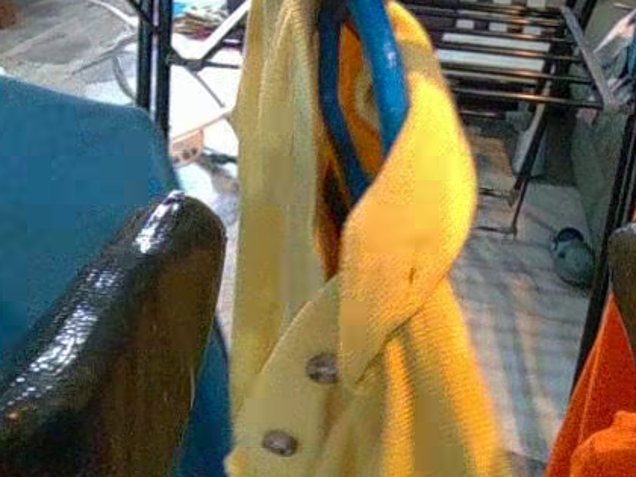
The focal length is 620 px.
The estimated depth of the point at [91, 274] from the camera is 75 mm.
The point at [594, 59] lies at roughly 816 mm from the camera.
Comparing how far the point at [329, 132] and the point at [159, 424] are from the camera, the nearer is the point at [159, 424].
Relative to the camera, the point at [545, 362] sits at a depth of 1038 mm.
Seen from the camera, the point at [324, 53] lies at a depth of 144 mm.
Relative to the camera, the point at [309, 187] sits at a depth of 150 mm.
The vector from the point at [324, 53] to the point at [594, 59] has a length of 801 mm.
